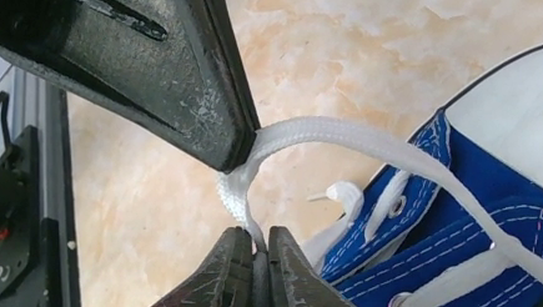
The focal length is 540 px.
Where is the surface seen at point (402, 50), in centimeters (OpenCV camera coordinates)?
(6.7, -5.3, 27.9)

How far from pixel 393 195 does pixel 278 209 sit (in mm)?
108

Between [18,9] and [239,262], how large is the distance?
0.095 metres

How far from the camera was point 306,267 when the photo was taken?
110 mm

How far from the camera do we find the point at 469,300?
15.8 cm

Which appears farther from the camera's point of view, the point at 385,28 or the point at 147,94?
the point at 385,28

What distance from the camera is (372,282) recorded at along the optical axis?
0.543 ft

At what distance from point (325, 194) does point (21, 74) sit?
573 mm

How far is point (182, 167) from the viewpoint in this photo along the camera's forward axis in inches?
14.61

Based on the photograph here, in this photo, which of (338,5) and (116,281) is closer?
(338,5)

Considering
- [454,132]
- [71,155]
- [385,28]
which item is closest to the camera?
[454,132]

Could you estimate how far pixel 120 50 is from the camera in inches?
5.70

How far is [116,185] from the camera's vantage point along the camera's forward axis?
425 millimetres

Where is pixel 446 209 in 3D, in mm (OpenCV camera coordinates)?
(58, 19, 179)

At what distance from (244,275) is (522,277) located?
89mm

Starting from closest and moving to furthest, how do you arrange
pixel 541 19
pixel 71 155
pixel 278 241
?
pixel 278 241 < pixel 541 19 < pixel 71 155

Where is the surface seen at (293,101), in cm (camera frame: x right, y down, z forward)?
(1.3, -3.0, 32.0)

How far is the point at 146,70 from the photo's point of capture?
0.142 m

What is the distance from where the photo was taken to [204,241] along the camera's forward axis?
0.325 m

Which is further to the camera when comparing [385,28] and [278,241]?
[385,28]

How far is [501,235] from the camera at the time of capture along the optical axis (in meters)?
0.156

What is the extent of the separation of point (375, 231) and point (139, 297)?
20.7 cm

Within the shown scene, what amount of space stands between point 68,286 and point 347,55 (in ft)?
0.938
